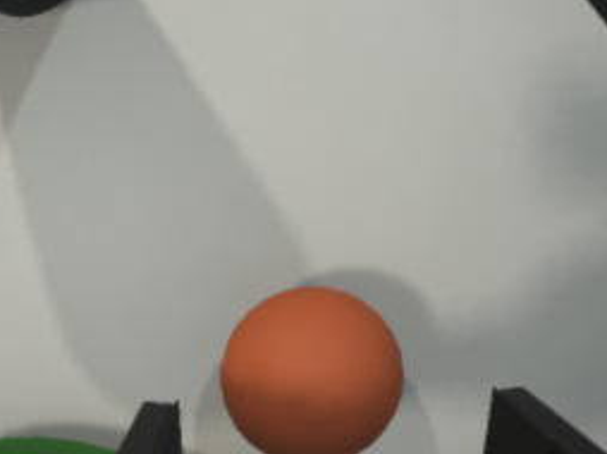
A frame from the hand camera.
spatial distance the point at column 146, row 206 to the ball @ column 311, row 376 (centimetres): 9
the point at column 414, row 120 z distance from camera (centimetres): 18
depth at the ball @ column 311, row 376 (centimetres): 13
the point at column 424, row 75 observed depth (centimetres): 18
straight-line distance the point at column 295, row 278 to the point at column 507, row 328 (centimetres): 9
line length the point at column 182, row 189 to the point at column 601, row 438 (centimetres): 21
